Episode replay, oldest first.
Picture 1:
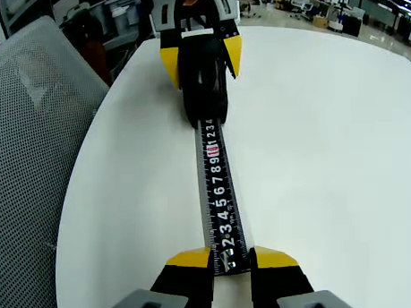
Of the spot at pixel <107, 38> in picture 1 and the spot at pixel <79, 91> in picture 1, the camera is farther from the spot at pixel <107, 38> in picture 1.
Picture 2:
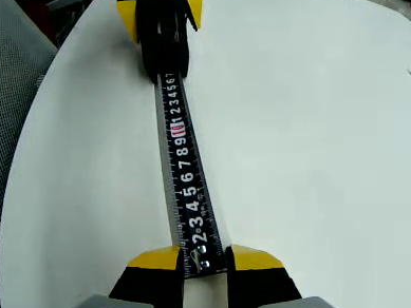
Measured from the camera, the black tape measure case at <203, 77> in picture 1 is one hundred sixty-four millimetres away.
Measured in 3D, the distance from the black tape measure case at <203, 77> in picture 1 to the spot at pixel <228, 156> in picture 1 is seventy-seven millimetres.
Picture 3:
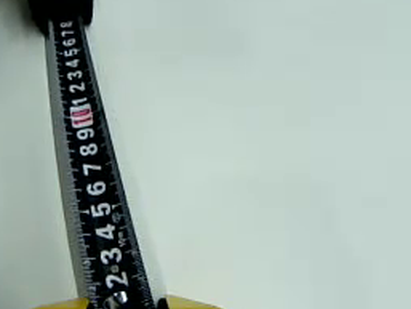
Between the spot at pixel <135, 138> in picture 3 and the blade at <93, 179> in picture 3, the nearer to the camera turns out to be the blade at <93, 179> in picture 3.
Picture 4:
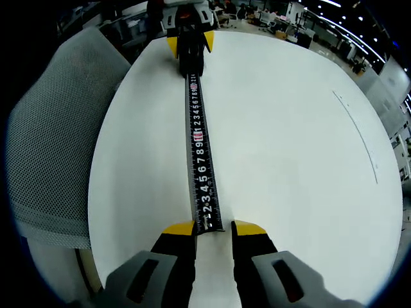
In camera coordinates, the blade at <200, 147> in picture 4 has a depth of one hundred fifty millimetres.
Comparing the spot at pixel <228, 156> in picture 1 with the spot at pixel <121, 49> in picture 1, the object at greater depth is the spot at pixel <121, 49> in picture 1.
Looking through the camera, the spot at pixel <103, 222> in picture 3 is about one hundred thirty millimetres away.
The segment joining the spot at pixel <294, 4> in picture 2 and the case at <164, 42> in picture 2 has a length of three hundred fifty-seven millimetres.
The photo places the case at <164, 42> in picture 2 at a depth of one hundred seventy-seven millimetres.
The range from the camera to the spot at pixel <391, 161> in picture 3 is one hundred ninety-six millimetres.
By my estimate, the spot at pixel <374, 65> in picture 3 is two hundred forty-seven millimetres from the camera.
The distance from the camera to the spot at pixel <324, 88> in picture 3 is two hundred eighteen millimetres.
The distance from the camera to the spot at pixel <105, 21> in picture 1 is nine hundred forty-five millimetres.
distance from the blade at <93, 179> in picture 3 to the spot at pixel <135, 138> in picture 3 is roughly thirty-seven millimetres
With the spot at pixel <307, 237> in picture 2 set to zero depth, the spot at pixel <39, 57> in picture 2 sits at one hundred nineteen millimetres.
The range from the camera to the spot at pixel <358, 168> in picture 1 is one hundred forty-eight millimetres.
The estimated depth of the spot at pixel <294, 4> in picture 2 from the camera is three hundred sixty-three millimetres.
